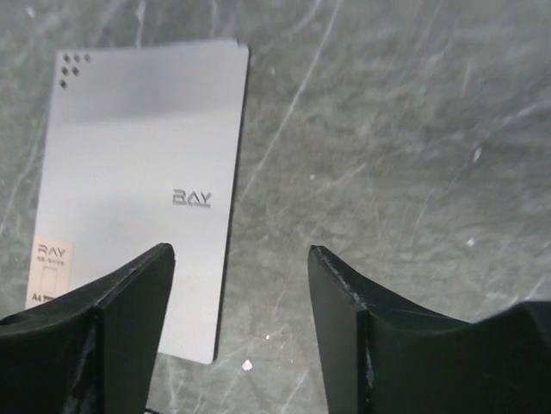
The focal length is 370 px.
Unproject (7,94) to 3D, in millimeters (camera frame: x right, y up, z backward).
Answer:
(-352, 147, -466)

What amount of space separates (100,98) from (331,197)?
0.29 metres

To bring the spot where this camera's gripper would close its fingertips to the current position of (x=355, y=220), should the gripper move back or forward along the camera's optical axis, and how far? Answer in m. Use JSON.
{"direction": "forward", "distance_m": 0.172}

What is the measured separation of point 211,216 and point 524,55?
0.940 feet

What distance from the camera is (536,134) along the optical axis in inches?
11.14

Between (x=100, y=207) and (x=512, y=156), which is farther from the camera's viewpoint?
(x=100, y=207)

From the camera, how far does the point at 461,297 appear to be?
29.3 centimetres

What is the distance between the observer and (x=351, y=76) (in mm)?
327

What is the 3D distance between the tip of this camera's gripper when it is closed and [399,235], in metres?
0.20

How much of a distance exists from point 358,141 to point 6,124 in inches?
17.62

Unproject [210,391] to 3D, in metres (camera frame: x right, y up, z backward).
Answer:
(-0.063, -0.177, -0.355)

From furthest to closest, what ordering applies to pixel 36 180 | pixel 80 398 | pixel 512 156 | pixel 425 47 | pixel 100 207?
pixel 36 180 > pixel 100 207 > pixel 425 47 > pixel 512 156 > pixel 80 398

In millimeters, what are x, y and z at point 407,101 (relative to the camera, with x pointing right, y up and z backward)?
(108, 87, -312)

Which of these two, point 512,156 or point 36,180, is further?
point 36,180

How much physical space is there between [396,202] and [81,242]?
0.34 meters

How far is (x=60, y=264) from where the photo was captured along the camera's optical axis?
416mm

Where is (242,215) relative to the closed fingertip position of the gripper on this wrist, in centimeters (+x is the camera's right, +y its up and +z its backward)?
(-1.8, 1.0, -20.4)

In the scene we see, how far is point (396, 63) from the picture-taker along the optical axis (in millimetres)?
316

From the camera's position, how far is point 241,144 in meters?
0.36

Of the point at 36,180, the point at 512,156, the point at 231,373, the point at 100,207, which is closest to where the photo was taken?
the point at 512,156

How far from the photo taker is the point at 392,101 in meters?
0.32

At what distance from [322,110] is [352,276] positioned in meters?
0.25

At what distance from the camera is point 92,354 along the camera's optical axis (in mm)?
75

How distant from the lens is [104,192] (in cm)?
40.4

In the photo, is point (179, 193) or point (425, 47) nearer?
point (425, 47)

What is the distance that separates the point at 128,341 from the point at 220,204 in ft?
0.87

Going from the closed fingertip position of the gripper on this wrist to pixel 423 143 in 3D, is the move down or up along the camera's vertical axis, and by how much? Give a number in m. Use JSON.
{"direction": "up", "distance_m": 0.069}
